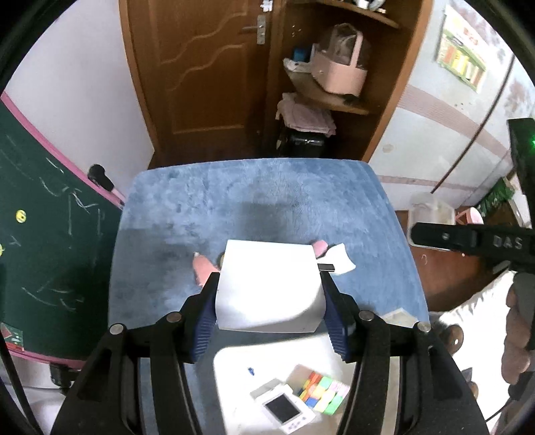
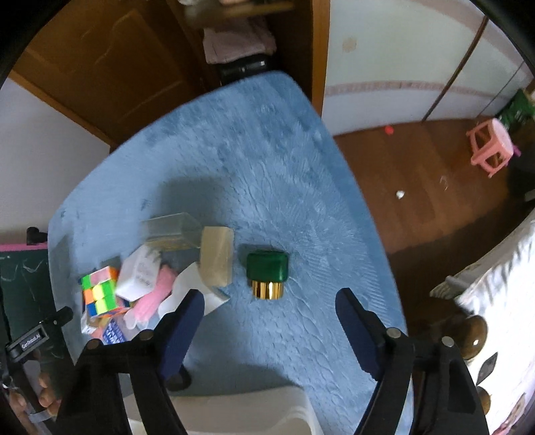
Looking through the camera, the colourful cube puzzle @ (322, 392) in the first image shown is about twenty-one centimetres away.
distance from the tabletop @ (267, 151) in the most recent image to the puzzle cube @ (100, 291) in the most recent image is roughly twenty-six centimetres
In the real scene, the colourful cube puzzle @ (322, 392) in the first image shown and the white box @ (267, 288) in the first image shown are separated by twenty-four centimetres, point to point.
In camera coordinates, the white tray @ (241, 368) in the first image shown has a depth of twenty-six centimetres.
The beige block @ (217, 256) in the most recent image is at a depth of eighteen centimetres.
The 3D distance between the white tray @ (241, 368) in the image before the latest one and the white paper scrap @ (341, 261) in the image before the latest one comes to twenty-five centimetres.
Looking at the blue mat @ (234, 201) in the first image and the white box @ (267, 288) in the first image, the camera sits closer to the white box.
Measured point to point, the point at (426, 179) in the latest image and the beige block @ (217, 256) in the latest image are one hundred eight centimetres apart.
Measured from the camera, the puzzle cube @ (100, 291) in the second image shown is eighteen centimetres away.
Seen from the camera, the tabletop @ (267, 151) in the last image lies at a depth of twenty-two centimetres.
